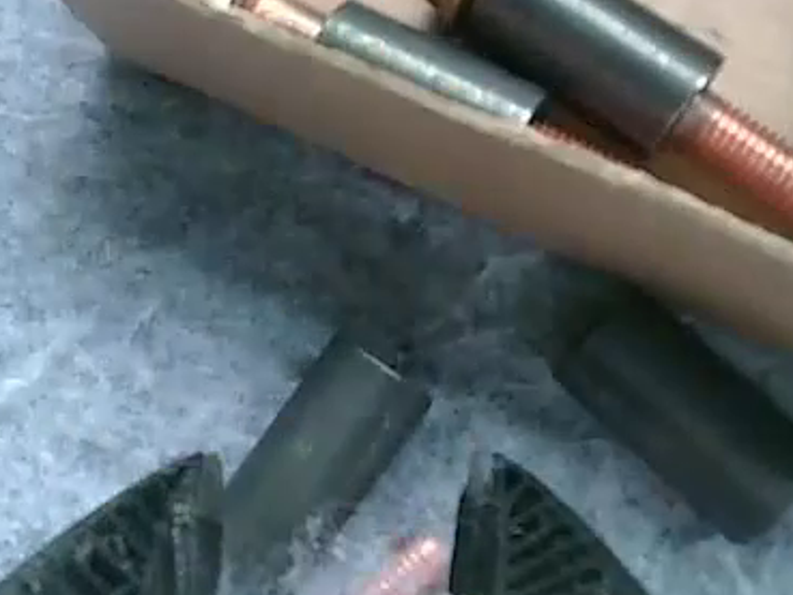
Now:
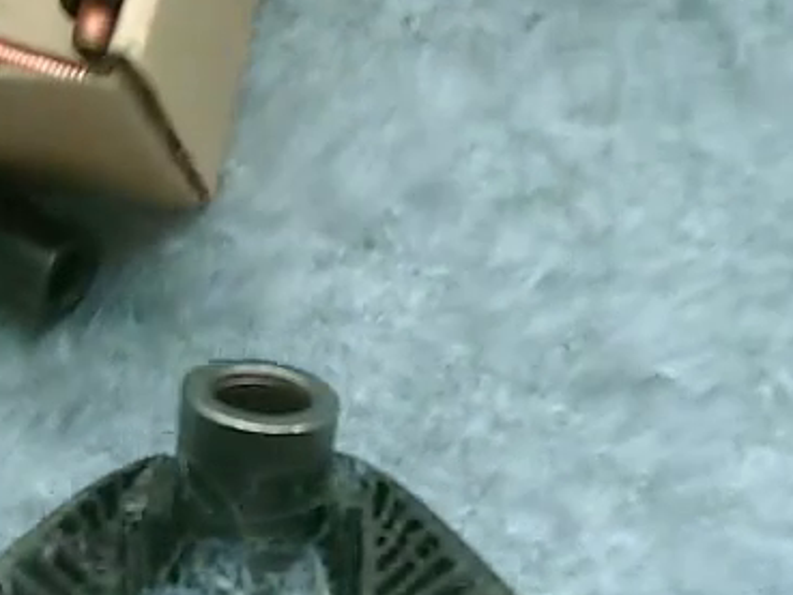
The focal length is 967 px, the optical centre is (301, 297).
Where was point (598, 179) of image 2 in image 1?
out of view
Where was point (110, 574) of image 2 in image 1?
on the gripper
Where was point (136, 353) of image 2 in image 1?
out of view
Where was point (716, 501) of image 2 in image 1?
out of view
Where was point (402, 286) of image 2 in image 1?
out of view
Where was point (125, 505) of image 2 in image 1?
on the gripper
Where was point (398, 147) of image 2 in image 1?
out of view
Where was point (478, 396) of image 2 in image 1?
out of view
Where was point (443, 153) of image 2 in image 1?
out of view
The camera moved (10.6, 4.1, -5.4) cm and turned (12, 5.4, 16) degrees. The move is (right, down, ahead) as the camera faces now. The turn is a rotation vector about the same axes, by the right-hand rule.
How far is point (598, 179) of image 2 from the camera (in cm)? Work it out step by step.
Match in image 1: out of view, so can't triangulate
Estimated depth: about 18.1 cm
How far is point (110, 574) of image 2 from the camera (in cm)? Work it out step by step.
Match in image 1: it moves with the camera, so can't triangulate
Estimated depth: about 9.8 cm
